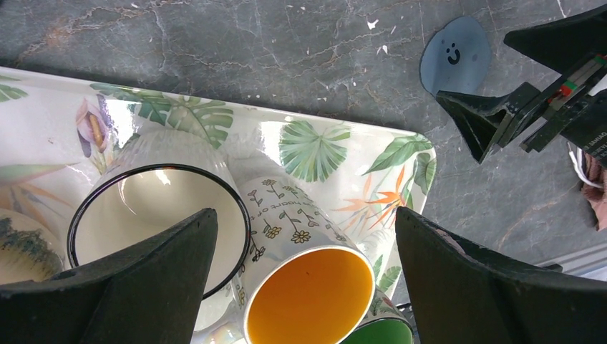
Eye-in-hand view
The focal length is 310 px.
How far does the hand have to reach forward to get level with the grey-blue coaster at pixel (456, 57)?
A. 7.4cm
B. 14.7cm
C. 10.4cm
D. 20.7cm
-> D
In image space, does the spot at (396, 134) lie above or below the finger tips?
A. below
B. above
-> B
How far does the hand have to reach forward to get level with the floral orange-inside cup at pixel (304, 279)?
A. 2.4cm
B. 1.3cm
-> B
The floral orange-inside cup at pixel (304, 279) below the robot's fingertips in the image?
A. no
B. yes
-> B
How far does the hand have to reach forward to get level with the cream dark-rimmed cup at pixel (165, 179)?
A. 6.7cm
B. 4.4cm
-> A
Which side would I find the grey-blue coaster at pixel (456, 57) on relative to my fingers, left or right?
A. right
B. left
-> A
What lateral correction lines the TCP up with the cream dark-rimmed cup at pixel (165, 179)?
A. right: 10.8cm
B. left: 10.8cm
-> B
